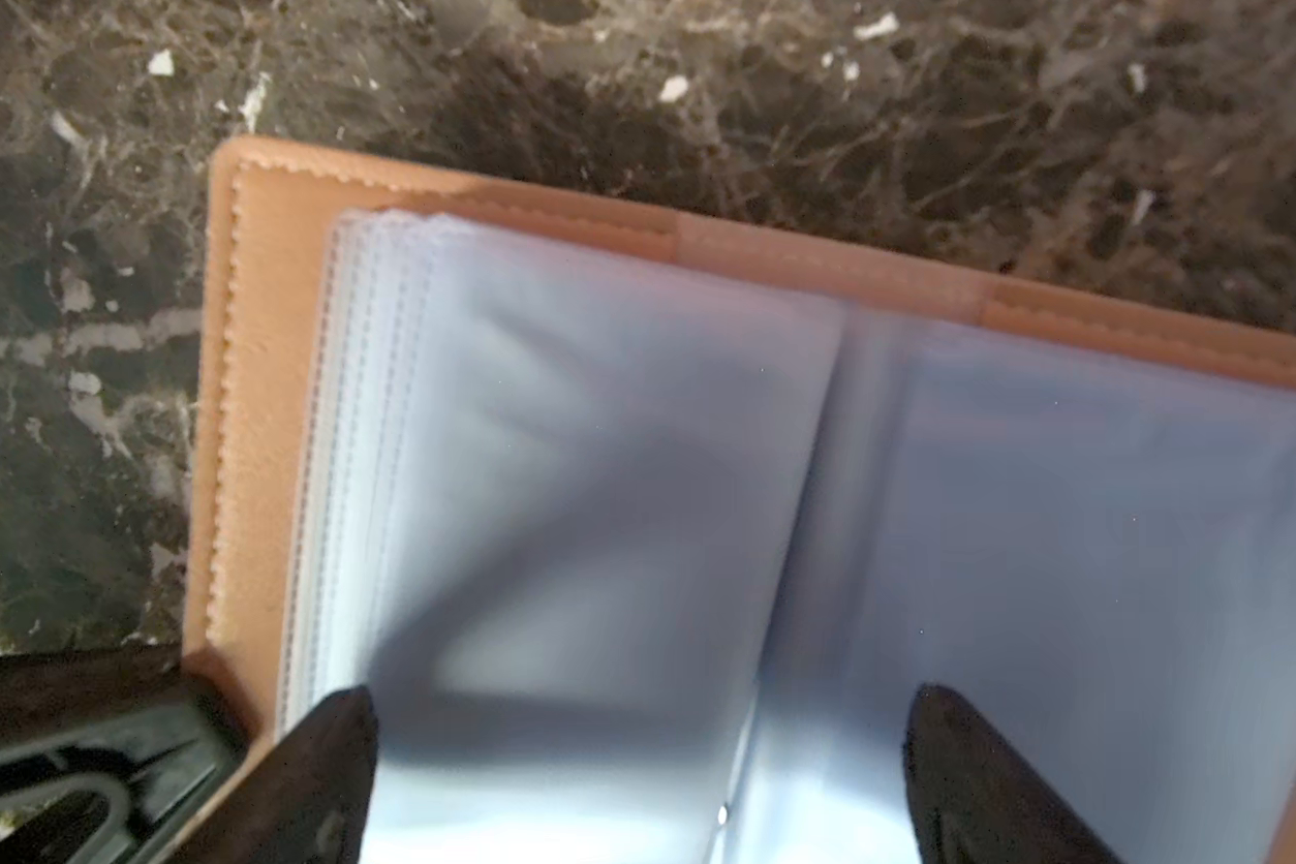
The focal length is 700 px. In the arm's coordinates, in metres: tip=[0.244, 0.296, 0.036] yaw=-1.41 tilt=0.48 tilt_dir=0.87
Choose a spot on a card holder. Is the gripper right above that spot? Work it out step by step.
Card holder: pixel (1047, 545)
Where the gripper would land: (626, 728)
Gap right in the picture ≈ 0.051 m
Gap up in the picture ≈ 0.027 m
Picture right, in the arm's axes = (cos(yaw), sin(yaw)) = (cos(-1.41), sin(-1.41)) = (0.160, -0.987)
Picture up, in the arm's axes = (-sin(yaw), cos(yaw)) = (0.987, 0.160)
Move = gap right * picture right + gap up * picture up = 0.051 * (0.160, -0.987) + 0.027 * (0.987, 0.160) = (0.035, -0.046) m
Target = tip + move = (0.244, 0.296) + (0.035, -0.046) = (0.279, 0.250) m
Distance to move = sqrt(0.035^2 + (-0.046)^2) = 0.058 m
Lined up (within 0.02 m)? 0.058 >= 0.02, so no
